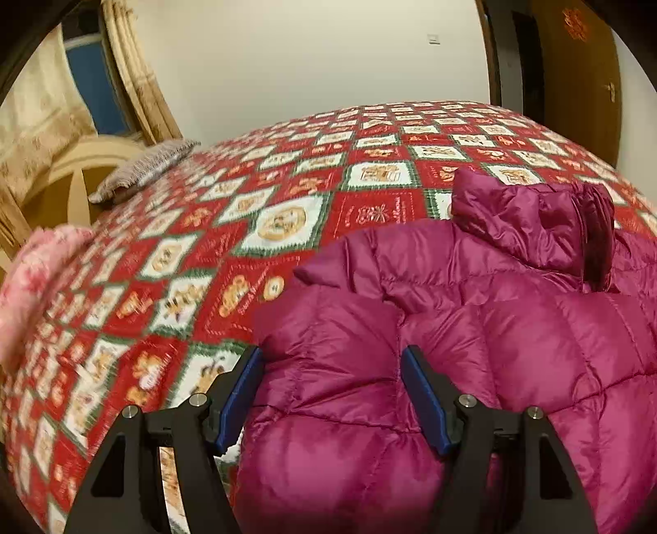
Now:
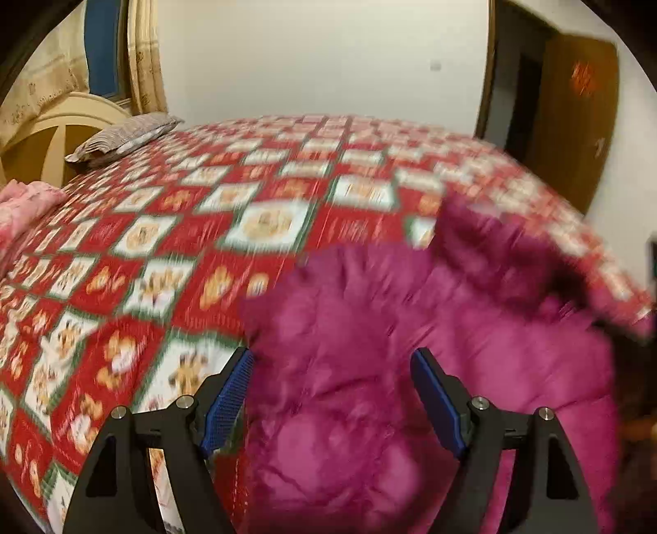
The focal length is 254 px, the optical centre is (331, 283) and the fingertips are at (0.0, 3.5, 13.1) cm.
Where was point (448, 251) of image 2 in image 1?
[471, 222]
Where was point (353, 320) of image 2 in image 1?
[359, 316]
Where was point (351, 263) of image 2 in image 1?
[359, 253]
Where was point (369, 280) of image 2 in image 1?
[380, 268]
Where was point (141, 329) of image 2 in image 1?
[166, 346]
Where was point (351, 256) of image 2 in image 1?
[360, 245]
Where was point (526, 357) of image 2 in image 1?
[566, 332]
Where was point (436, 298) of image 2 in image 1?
[464, 274]
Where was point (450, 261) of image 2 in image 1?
[475, 231]
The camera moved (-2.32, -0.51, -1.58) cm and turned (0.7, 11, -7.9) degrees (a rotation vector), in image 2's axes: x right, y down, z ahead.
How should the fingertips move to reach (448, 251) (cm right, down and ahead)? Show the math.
In image 1: (471, 222)
Lens distortion: too large to triangulate
Depth ~ 20.1 cm
Right of the camera ~ 10.1 cm
Down from the camera ~ -2.7 cm
From the fingertips = (right, down, depth) - fingertips = (10.1, -2.7, 20.1) - (0.0, 3.5, 13.1) = (10.1, -6.2, 7.0) cm
If I closed now, would that point be between the fingertips? no
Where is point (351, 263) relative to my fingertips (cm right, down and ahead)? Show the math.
In image 1: (359, 253)
Lens distortion: small
With the camera's turn undone = (359, 253) rotated by (-0.7, -11, 7.9) degrees = (314, 257)
Disparity in x = 314 - 351 = -37 px
Pixels from centre = 314 - 331 = -17 px
Depth = (focal length * move right - pixels from centre * move ahead) / disparity = (254 * (-2.32) - (-17) * (-1.58)) / (-37) = (-589.28 - 26.86) / (-37) = -616.14 / (-37) = 16.7 cm
Right of the camera = (x - centre x) * depth / focal length = (351 - 331) * 16.7 / 254 = 1.3 cm
Down from the camera = (y - centre y) * depth / focal length = (263 - 283) * 16.7 / 254 = -1.3 cm
From the fingertips = (right, down, depth) - fingertips = (1.3, -1.3, 16.7) - (0.0, 3.5, 13.1) = (1.3, -4.8, 3.6) cm
If I closed now, would that point be between the fingertips? no
